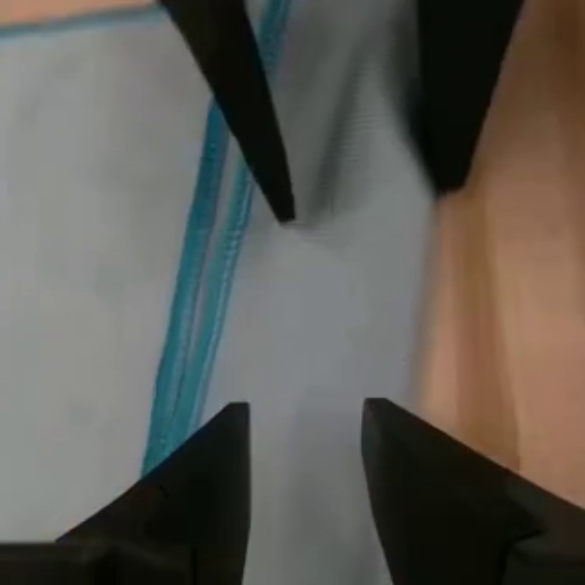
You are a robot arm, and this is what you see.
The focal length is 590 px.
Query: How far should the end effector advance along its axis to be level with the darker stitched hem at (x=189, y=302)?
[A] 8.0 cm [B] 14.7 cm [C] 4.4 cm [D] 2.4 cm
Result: C
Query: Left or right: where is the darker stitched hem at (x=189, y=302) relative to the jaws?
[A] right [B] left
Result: B
